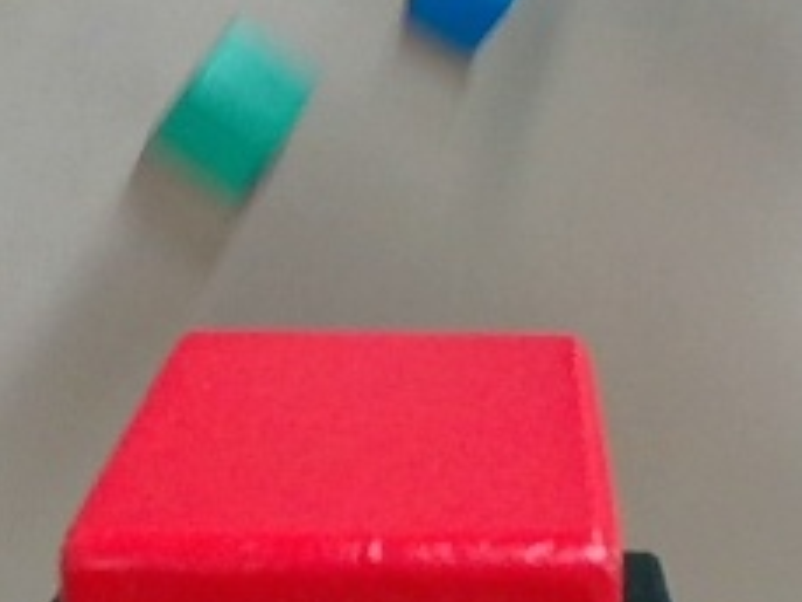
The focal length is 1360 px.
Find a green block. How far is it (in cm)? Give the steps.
Location: (236, 113)
Edge pixels: (196, 172), (280, 51)
Size in the image = √((280 - 196)² + (172 - 51)²) = 147 px
Actual size ≈ 6.9 cm
Distance from the camera = focal length · actual size / size in the image = 1360 · 6.9 / 147 = 63.8 cm
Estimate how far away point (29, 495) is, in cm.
48.1
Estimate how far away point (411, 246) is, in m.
0.699
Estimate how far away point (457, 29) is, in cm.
83.5
